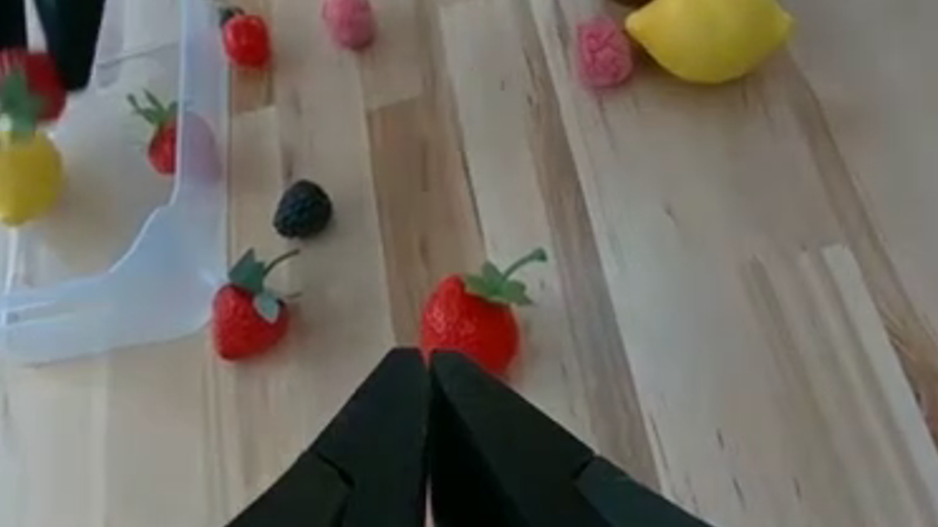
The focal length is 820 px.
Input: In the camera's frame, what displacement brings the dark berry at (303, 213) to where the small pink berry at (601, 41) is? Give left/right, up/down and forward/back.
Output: 12 centimetres right / 7 centimetres up / 1 centimetre back.
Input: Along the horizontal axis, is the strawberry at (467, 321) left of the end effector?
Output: No.
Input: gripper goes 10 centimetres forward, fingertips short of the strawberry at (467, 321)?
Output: Yes.
